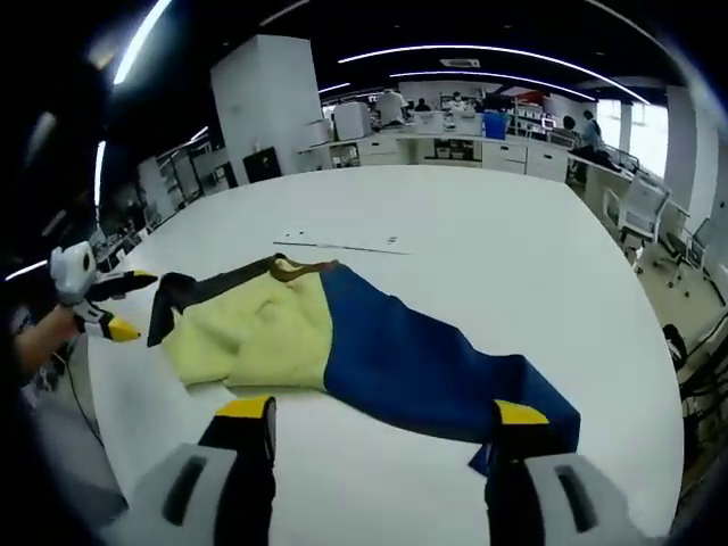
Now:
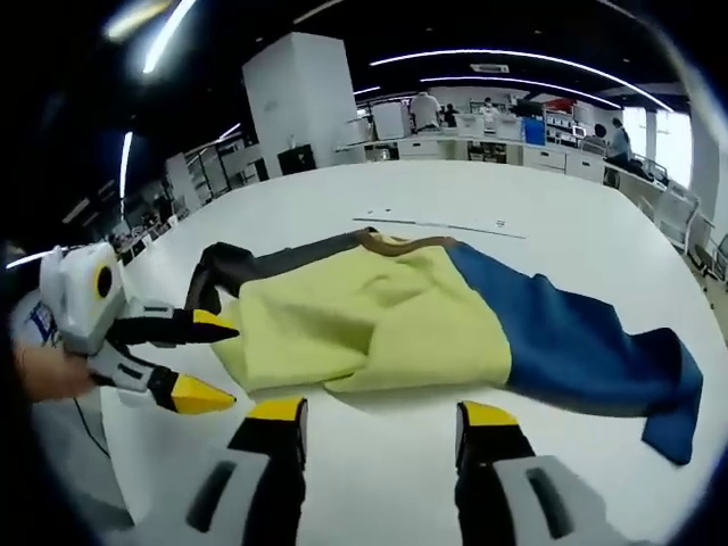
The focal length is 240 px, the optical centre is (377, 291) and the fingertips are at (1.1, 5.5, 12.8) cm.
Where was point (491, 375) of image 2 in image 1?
[308, 382]
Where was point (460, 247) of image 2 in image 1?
[339, 270]
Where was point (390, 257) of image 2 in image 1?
[283, 282]
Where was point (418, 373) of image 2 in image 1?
[261, 376]
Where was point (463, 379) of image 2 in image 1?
[292, 383]
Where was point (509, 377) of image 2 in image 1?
[324, 385]
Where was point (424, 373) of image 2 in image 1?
[265, 376]
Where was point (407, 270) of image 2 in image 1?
[290, 294]
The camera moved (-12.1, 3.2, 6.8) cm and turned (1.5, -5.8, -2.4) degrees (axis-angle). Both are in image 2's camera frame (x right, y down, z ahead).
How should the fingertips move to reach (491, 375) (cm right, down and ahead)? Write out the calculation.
Match in image 1: (308, 382)
Lens distortion: too large to triangulate
Depth by eye ≈ 14.3 cm
Right of the camera ≈ 7.8 cm
Down from the camera ≈ 5.7 cm
From the fingertips = (right, down, depth) - fingertips = (7.8, 5.7, 14.3) - (1.1, 5.5, 12.8) = (6.7, 0.2, 1.5) cm
Between the fingers? no
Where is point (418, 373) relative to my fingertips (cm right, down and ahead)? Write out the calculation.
Match in image 1: (261, 376)
Lens distortion: too large to triangulate
Depth by eye ≈ 14.5 cm
Right of the camera ≈ 2.6 cm
Down from the camera ≈ 5.2 cm
From the fingertips = (right, down, depth) - fingertips = (2.6, 5.2, 14.5) - (1.1, 5.5, 12.8) = (1.5, -0.3, 1.7) cm
Between the fingers? no
